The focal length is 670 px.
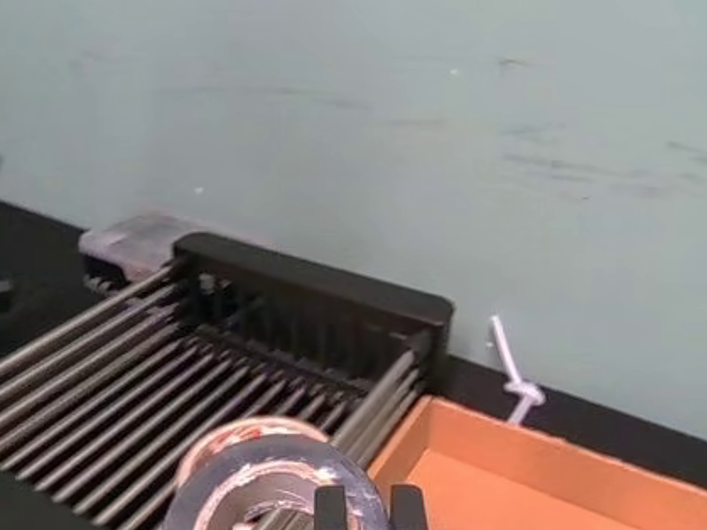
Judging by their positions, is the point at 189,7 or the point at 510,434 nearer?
the point at 510,434

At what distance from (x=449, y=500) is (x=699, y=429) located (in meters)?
0.189

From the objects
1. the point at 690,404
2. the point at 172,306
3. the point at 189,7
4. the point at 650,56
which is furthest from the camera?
the point at 189,7

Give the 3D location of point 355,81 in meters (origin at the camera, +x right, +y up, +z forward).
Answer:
(0.001, 0.130, 0.481)

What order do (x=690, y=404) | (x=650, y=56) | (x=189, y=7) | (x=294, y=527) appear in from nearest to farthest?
(x=294, y=527)
(x=650, y=56)
(x=690, y=404)
(x=189, y=7)

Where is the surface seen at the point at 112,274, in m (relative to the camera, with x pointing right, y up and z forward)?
(-0.209, -0.008, 0.573)

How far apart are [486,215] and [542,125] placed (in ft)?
0.238

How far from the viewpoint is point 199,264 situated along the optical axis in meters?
0.475

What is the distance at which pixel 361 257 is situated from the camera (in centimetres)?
53.7

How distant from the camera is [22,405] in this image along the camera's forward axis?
0.383 meters

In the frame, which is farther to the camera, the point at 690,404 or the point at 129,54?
the point at 129,54

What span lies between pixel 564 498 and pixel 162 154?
0.451 meters

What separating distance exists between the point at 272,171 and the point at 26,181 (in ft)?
1.212

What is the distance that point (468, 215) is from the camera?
0.473 metres

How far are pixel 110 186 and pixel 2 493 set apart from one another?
0.458 metres

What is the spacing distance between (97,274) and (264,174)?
0.177 metres

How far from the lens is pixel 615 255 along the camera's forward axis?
428 mm

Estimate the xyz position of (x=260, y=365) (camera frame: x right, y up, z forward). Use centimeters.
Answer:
(-6.7, -7.3, 47.9)

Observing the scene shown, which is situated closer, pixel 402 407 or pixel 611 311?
pixel 402 407

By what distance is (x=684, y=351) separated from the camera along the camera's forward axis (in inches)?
16.82

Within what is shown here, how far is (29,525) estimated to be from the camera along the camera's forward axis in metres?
0.253

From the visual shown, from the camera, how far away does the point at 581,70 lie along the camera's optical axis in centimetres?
39.8

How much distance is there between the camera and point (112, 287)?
0.581 metres
